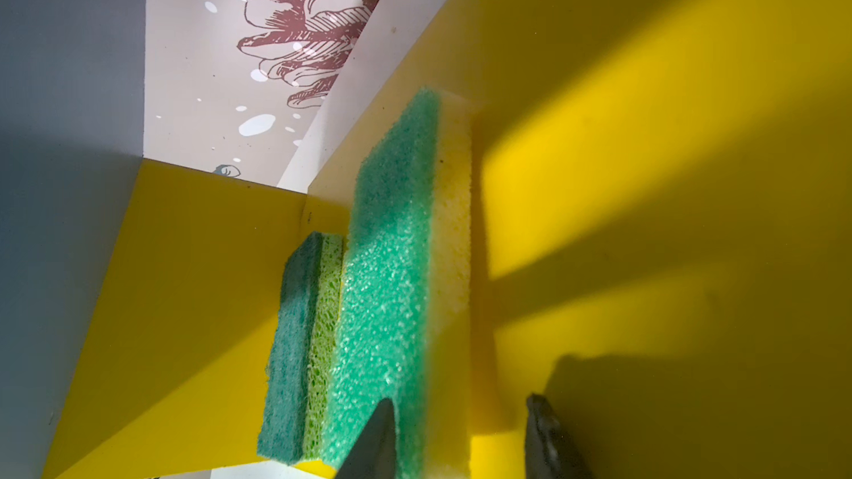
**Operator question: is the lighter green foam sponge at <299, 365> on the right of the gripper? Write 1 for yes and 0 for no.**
0

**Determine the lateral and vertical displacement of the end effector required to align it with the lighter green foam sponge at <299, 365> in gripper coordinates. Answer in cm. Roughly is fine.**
left by 9 centimeters, down by 8 centimeters

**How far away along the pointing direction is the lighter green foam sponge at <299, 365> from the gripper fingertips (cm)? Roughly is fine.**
around 9 centimeters

